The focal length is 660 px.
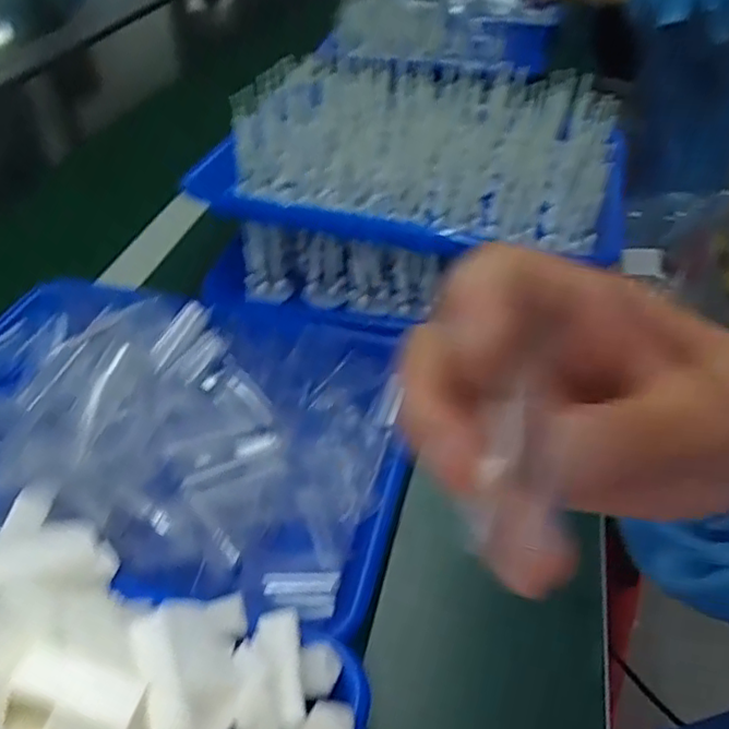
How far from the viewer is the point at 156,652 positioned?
0.827ft

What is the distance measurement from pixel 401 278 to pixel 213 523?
26.4cm

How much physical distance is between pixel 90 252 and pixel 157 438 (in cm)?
206.5

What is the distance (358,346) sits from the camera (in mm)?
484

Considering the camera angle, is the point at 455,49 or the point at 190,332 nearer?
the point at 190,332

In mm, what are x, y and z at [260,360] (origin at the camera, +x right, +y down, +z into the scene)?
(-73, -3, 459)

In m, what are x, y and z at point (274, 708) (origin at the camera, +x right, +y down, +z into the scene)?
(-0.037, 0.142, 0.271)

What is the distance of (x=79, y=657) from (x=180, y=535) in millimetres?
118

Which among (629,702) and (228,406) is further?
(629,702)

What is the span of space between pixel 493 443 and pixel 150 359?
33.1 cm

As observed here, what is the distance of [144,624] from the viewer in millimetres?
256

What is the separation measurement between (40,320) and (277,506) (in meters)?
0.259

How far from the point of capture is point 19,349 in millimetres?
475

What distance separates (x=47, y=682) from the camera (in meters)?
0.234

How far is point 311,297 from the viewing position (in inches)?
21.72

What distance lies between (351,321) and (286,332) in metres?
0.052

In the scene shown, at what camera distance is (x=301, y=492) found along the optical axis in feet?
1.216

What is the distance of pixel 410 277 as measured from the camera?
535mm

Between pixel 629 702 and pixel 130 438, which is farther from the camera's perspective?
pixel 629 702

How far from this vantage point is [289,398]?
43.5 centimetres

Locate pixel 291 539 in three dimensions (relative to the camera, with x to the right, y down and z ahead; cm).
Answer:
(-4.1, 9.8, 36.9)

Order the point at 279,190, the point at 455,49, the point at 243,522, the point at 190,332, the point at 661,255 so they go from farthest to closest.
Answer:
the point at 661,255, the point at 455,49, the point at 279,190, the point at 190,332, the point at 243,522

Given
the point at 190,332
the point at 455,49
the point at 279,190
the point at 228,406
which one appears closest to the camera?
the point at 228,406
